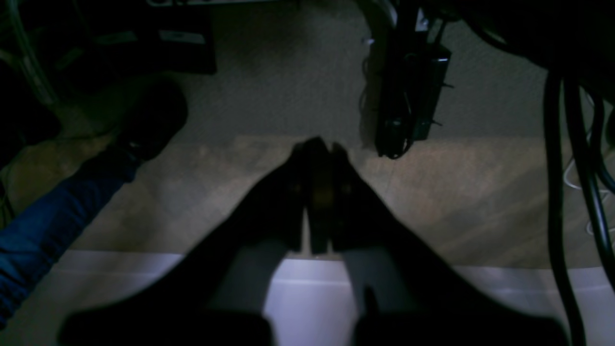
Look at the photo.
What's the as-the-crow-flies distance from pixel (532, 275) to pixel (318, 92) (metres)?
About 0.995 m apart.
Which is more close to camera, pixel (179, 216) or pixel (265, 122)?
Pixel (265, 122) is closer to the camera.
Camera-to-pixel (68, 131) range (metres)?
Depth: 0.633 m.
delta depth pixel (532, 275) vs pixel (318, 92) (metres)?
It's 0.369 m deeper.
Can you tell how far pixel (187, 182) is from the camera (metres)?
The camera is 0.719 m from pixel (187, 182).
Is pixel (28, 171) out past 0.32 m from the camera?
yes
